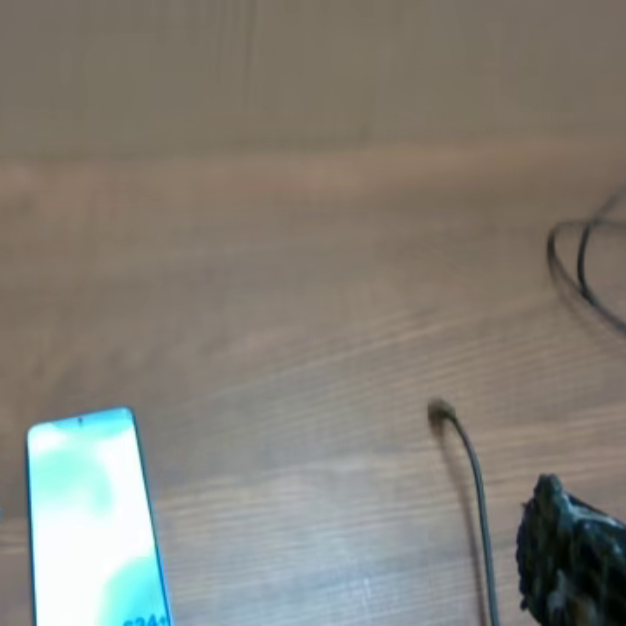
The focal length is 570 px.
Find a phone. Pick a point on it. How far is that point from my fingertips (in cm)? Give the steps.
Where the fingertips would meet: at (256, 513), depth: about 9.5 cm
Phone: at (99, 588), depth: about 33.3 cm
Ahead = object depth - fingertip depth = 33.3 - 9.5 = 23.8 cm
Right of the fingertips: about -9.5 cm
Down from the fingertips: about 12.9 cm
Total distance = sqrt(ahead^2 + right^2 + down^2) = sqrt(23.8^2 + (-9.5)^2 + 12.9^2) = 28.7 cm
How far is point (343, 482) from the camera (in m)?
0.398
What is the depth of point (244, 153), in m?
0.629
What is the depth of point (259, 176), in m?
0.607
